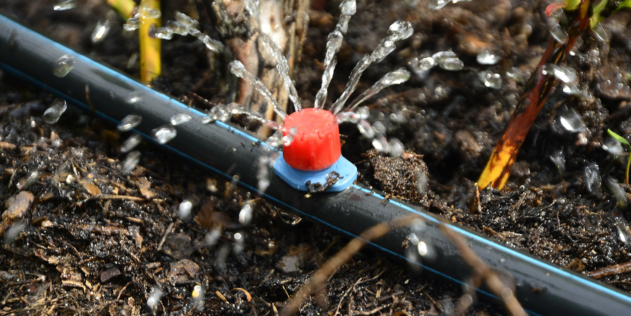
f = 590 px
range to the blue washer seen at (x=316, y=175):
17.4 cm
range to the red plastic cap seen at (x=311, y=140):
16.5 cm
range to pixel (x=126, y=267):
17.3 cm
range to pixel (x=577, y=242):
17.9 cm
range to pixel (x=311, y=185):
17.3 cm
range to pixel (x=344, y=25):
23.6 cm
